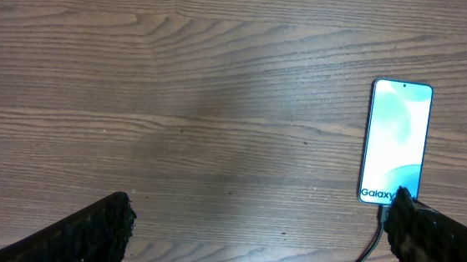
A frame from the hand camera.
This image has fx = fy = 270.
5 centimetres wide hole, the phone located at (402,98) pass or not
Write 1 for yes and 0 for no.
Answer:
0
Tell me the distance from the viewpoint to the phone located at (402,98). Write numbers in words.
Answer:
Thirty-four centimetres.
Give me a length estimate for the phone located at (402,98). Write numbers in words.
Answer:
Sixteen centimetres.
